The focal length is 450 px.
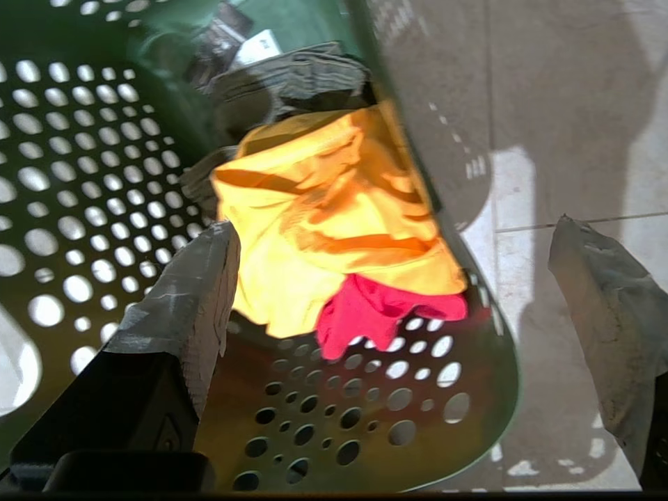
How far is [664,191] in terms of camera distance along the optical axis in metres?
0.482

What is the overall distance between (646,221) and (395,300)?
1.218ft

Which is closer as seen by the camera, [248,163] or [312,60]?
[248,163]

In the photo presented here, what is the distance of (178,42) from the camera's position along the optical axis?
17.87 inches

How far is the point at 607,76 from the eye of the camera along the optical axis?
451 millimetres

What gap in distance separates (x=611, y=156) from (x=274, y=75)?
0.374 metres

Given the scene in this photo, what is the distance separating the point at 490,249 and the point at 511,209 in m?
0.053

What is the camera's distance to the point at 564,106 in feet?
1.530

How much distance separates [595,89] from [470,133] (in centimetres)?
13.6

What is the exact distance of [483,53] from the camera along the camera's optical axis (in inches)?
18.14

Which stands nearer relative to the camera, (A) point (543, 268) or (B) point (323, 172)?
(B) point (323, 172)

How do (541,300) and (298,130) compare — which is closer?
(298,130)

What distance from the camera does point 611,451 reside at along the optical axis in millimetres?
575

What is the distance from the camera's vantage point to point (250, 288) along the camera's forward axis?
0.341 meters

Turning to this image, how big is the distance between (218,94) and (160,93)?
0.184 ft

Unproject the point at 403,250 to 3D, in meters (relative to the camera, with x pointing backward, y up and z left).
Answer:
(-0.292, 0.000, -0.046)

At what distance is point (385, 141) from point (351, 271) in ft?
0.299

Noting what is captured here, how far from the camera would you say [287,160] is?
31.5 cm

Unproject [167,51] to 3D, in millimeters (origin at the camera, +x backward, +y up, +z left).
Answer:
(-454, 197, 165)

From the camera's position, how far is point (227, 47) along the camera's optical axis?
18.32 inches

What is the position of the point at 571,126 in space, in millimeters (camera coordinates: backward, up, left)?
(-472, 135, -258)
